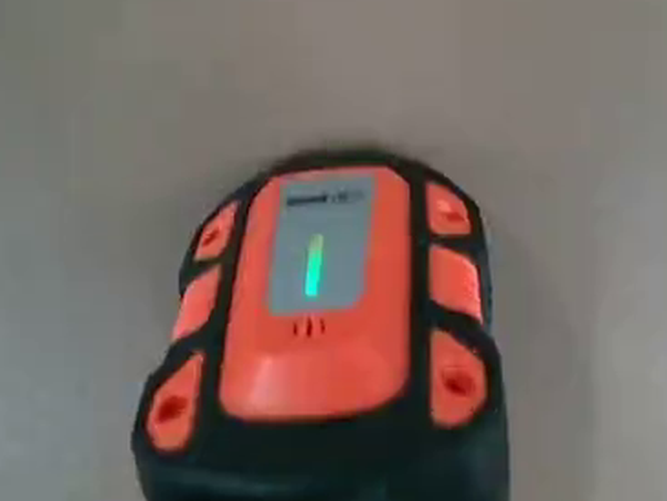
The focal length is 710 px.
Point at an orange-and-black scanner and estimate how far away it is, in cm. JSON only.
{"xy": [324, 432], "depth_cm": 11.3}
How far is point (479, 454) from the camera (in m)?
0.115
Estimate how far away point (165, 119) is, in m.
0.176
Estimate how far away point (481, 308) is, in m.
0.148
